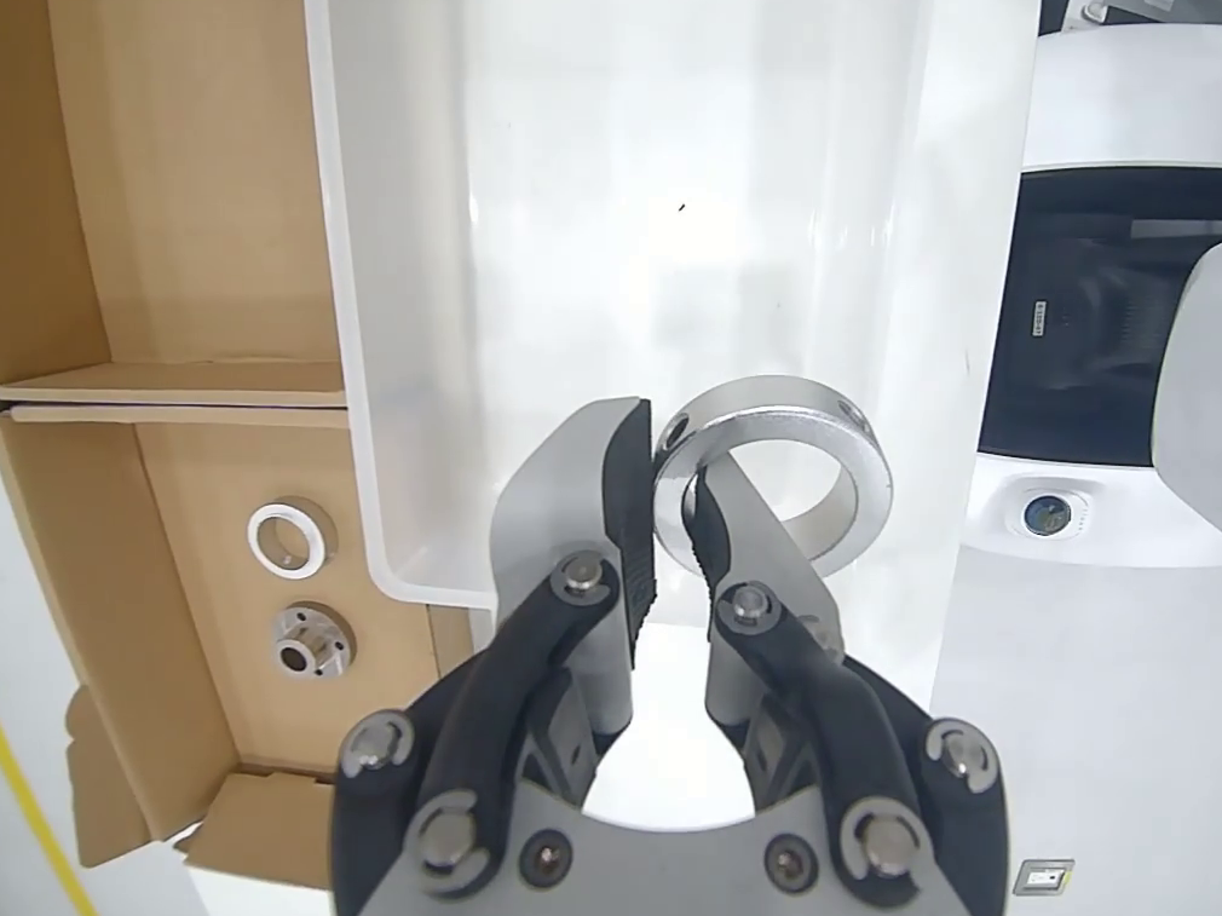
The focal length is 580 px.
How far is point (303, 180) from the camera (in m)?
0.287
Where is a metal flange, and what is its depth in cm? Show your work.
Position in the image: (307, 643)
Endpoints: (272, 641), (353, 641)
Apparent size = 353 − 272 = 81 px
Physical size ≈ 4.8 cm
Depth = focal length × physical size / apparent size = 580 × 4.8 / 81 = 34.4 cm
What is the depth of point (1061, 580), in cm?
100.8
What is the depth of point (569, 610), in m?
0.084
